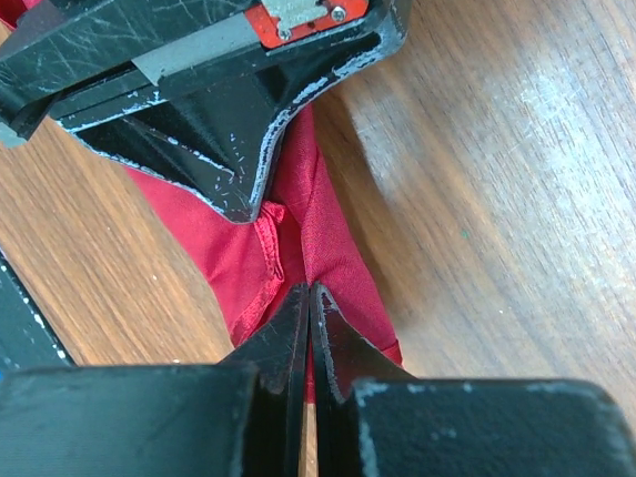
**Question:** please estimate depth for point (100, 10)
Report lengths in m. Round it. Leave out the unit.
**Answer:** 0.07

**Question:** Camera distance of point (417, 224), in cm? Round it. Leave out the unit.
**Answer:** 18

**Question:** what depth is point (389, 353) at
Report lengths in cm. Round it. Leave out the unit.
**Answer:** 16

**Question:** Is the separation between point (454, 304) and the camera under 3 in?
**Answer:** no

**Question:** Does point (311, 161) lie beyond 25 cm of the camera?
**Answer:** no

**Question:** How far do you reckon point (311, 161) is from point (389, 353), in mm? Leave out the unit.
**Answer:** 76

